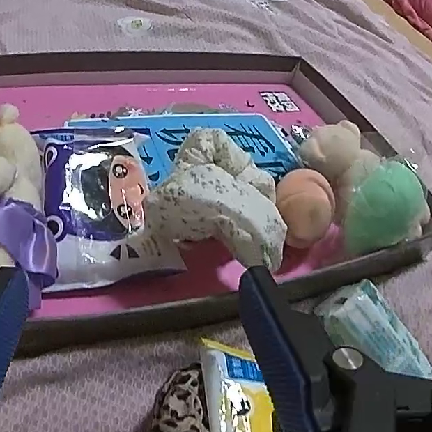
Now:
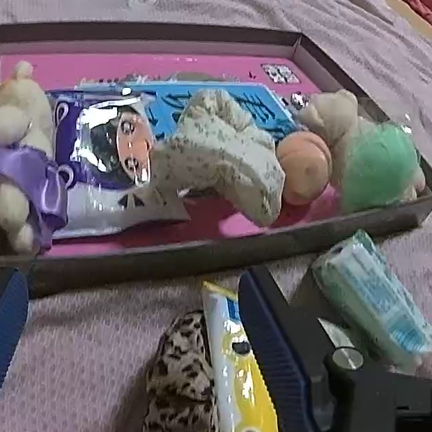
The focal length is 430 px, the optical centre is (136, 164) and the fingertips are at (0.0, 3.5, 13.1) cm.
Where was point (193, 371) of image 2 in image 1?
out of view
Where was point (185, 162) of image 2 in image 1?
[180, 214]
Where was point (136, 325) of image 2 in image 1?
[131, 381]
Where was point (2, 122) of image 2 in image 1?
out of view
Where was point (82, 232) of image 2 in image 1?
[73, 285]
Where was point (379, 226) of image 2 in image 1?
[384, 264]
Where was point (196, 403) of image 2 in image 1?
out of view
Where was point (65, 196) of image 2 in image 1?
[55, 250]
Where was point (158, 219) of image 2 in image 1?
[153, 270]
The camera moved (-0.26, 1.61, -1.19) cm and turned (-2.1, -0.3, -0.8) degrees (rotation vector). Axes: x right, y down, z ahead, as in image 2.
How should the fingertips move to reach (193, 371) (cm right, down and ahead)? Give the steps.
Same point in image 1: out of view, so can't triangulate
Depth by eye ≈ 13.9 cm
Right of the camera ≈ 2.0 cm
Down from the camera ≈ 7.4 cm
Offset = (right, down, depth) − fingertips = (2.0, 7.4, 13.9) − (0.0, 3.5, 13.1) = (2.0, 3.9, 0.8) cm
Is that point where the fingertips would close? no
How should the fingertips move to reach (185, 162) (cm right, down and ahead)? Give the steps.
Same point in image 1: (180, 214)
Lens distortion: small
Corrected for the turn = (180, 214) rotated by (2.1, 0.3, 0.8) degrees = (182, 199)
Shift in y = 199 − 162 = 37 px
Pixels from centre = 199 − 164 = 35 px
Depth = (focal length × move down − pixels from centre × move ahead) / shift = (430 × 1.61 − 35 × (-1.19)) / 37 = (692.3 − (-41.65)) / 37 = 733.95 / 37 = 19.8 cm
Right of the camera = (x − centre x) × depth / focal length = (185 − 136) × 19.8 / 430 = 2.3 cm
Down from the camera = (y − centre y) × depth / focal length = (162 − 164) × 19.8 / 430 = -0.1 cm
Offset = (right, down, depth) − fingertips = (2.3, -0.1, 19.8) − (0.0, 3.5, 13.1) = (2.3, -3.6, 6.7) cm
Is that point where the fingertips would close? no
